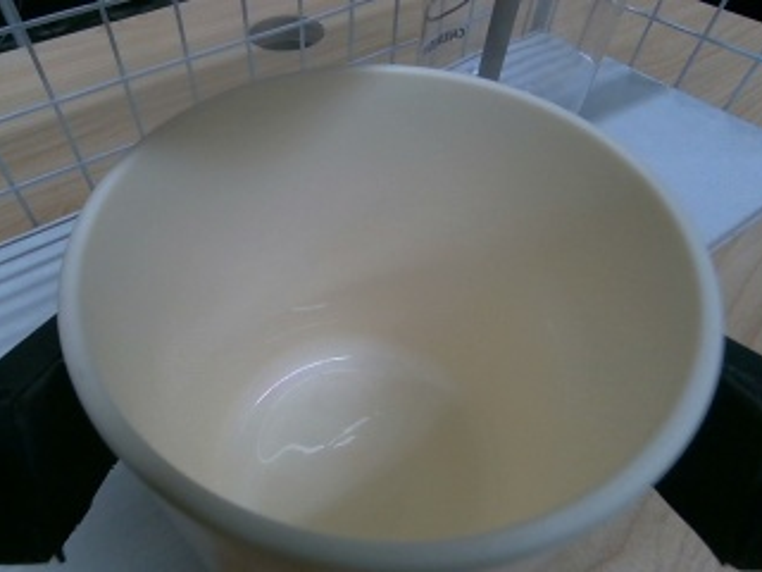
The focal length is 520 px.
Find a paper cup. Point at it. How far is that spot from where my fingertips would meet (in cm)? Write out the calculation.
Where the fingertips would meet: pixel (353, 320), depth ≈ 11.4 cm
Paper cup: pixel (389, 322), depth ≈ 13.4 cm
Forward = object depth − fingertip depth = 13.4 − 11.4 = 2.0 cm
Right of the fingertips ≈ 1.1 cm
Down from the fingertips ≈ 0.2 cm
Distance = √(forward² + right² + down²) = √(2.0² + 1.1² + 0.2²) = 2.3 cm
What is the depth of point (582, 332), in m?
0.088
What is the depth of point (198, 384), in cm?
10.8
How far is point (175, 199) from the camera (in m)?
0.090
